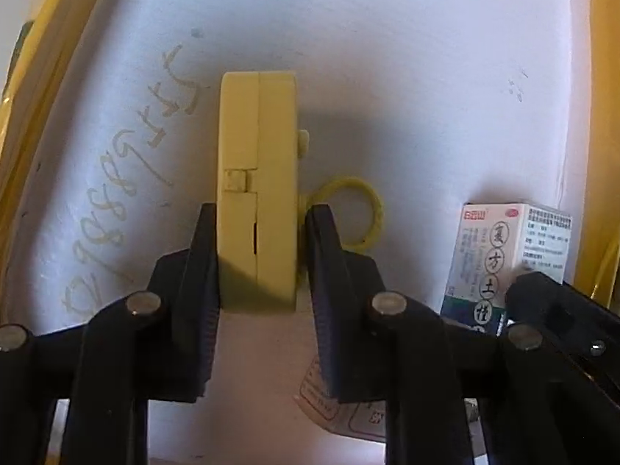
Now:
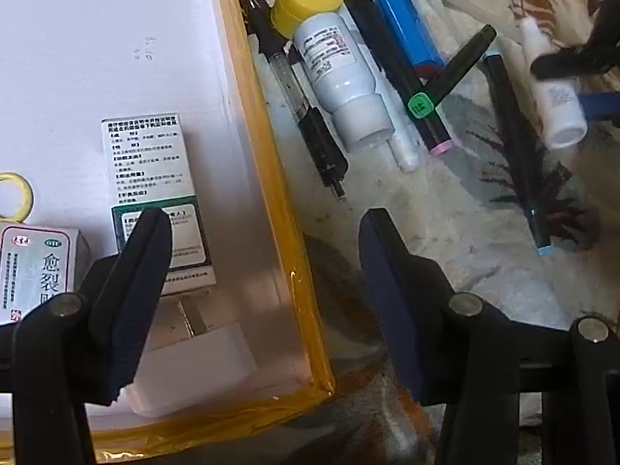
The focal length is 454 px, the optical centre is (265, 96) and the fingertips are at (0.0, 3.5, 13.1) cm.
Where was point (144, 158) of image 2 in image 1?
[543, 260]
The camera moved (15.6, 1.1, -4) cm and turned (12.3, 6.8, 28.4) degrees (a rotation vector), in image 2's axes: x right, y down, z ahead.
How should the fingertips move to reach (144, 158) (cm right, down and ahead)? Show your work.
In image 1: (543, 260)
Lens distortion: too large to triangulate
Depth by eye ≈ 17.5 cm
Right of the camera ≈ -4.8 cm
Down from the camera ≈ 2.5 cm
Offset = (right, down, depth) - fingertips = (-4.8, 2.5, 17.5) - (0.0, 3.5, 13.1) = (-4.8, -1.0, 4.4) cm
Between the fingers? no
